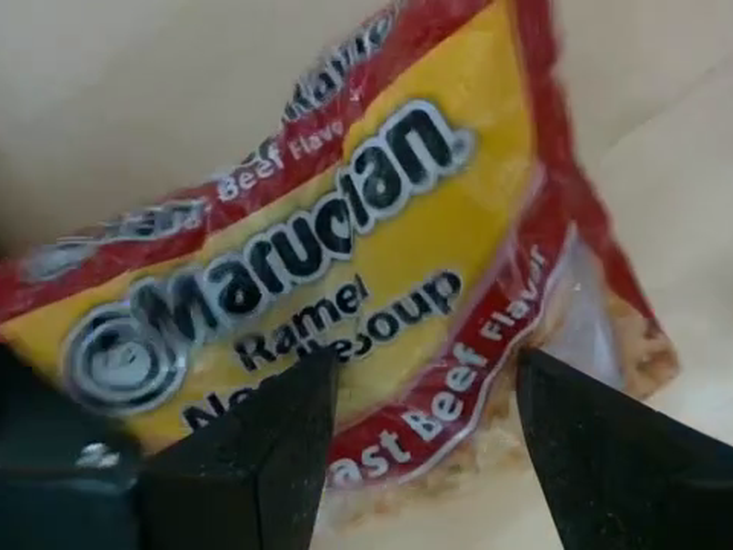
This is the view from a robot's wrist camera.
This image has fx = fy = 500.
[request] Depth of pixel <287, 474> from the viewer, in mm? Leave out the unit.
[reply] 70
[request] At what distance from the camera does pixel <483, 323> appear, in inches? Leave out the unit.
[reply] 4.2
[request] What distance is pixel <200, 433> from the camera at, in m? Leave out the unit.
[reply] 0.068
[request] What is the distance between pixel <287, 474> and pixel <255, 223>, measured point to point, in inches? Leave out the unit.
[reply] 2.2
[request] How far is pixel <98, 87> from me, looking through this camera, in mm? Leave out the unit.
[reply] 130
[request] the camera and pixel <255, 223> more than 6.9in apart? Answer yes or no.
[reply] no
